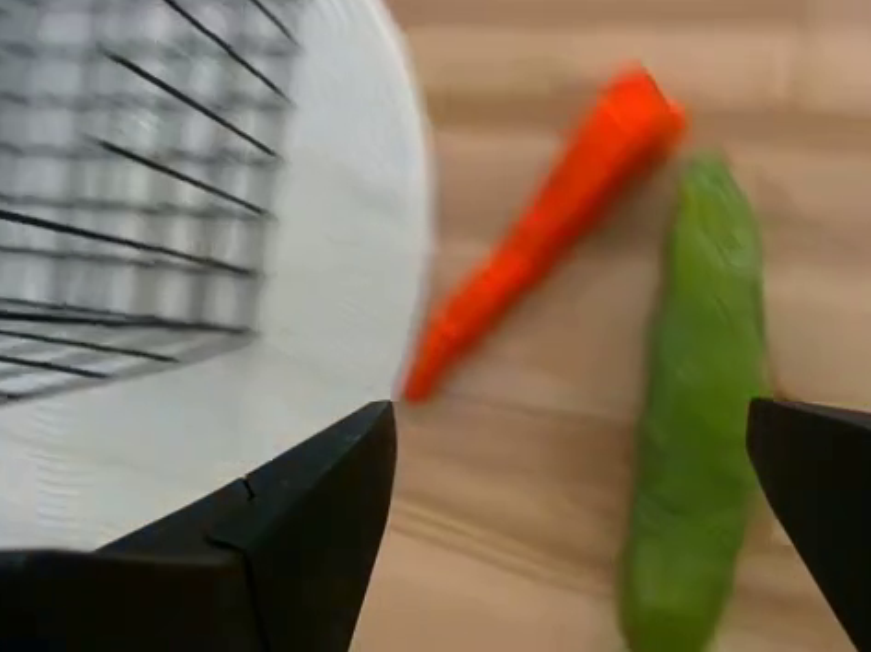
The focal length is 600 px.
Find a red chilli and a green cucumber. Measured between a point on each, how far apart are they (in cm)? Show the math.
Red chilli: pixel (545, 231), depth ≈ 21.6 cm
Green cucumber: pixel (702, 395), depth ≈ 19.8 cm
Difference in the image plane ≈ 7.7 cm
Depth difference = 21.6 - 19.8 = 1.8 cm
Total distance = sqrt(difference in the image plane^2 + depth difference^2) = sqrt(7.7^2 + 1.8^2) = 7.9 cm
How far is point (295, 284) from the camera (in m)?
0.26
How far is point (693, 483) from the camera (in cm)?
19.9
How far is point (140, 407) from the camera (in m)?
0.27
